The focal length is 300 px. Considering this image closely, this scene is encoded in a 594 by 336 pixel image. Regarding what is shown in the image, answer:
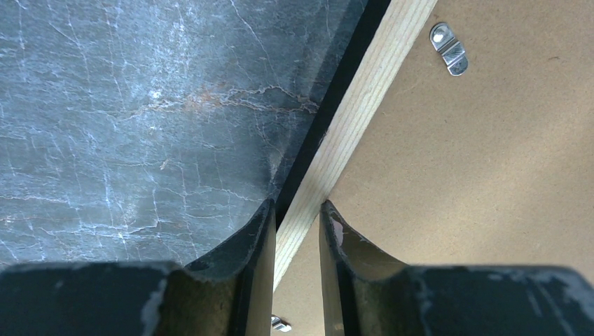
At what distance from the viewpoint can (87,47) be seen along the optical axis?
10.9 cm

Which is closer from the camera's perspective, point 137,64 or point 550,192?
point 137,64

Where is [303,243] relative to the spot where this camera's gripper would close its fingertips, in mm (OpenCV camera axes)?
(3, 24, 25)

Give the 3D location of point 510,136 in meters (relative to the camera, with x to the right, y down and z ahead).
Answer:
(0.102, -0.016, 0.146)

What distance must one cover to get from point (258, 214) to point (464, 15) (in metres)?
0.110

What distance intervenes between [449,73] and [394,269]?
0.308ft

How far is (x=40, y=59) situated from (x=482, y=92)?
0.578ft

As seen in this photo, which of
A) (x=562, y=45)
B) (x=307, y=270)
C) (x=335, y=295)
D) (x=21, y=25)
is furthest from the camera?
(x=307, y=270)

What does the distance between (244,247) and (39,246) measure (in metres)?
0.140

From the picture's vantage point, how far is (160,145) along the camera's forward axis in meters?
0.134

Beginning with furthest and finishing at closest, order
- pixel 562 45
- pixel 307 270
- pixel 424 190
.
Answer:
pixel 307 270 > pixel 424 190 > pixel 562 45

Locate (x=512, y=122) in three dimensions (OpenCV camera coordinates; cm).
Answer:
(10.0, -2.2, 14.2)

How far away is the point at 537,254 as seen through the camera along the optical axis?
0.201 m

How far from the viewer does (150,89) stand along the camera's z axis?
0.120 m

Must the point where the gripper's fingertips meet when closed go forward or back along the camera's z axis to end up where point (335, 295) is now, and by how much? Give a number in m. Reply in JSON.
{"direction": "back", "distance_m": 0.066}

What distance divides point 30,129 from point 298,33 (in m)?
0.116

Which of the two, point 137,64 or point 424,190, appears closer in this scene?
point 137,64

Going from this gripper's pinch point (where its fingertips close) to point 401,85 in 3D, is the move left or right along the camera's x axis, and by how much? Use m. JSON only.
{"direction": "right", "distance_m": 0.044}

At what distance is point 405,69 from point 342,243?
78 millimetres

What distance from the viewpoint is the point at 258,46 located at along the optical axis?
0.116 m

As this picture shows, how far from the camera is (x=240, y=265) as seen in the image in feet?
0.239

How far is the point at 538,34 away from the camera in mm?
121

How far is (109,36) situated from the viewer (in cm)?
10.8

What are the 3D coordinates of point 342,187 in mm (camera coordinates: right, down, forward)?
(20, 10, 154)

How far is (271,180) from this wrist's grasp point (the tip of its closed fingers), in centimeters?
1.9

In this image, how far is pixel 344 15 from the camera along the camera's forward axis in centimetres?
11.4
